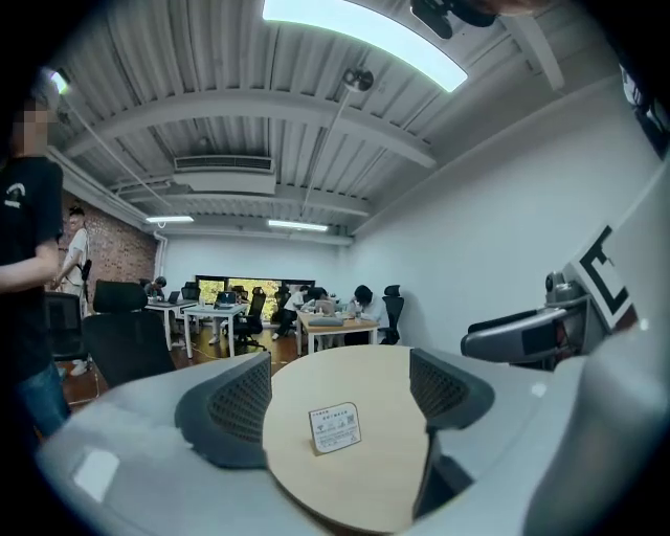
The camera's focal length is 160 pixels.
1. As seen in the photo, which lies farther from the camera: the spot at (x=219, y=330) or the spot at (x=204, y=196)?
The spot at (x=219, y=330).
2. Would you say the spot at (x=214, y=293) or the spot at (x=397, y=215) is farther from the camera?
The spot at (x=214, y=293).
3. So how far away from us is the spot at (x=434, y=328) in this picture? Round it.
Approx. 1.7 m.
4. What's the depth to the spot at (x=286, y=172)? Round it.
Approx. 2.1 m.
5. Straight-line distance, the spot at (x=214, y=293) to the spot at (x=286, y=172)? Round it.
Approx. 3.5 m.
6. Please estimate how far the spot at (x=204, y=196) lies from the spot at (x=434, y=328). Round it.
Approx. 3.9 m.
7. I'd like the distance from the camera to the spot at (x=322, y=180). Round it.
Approx. 2.4 m.
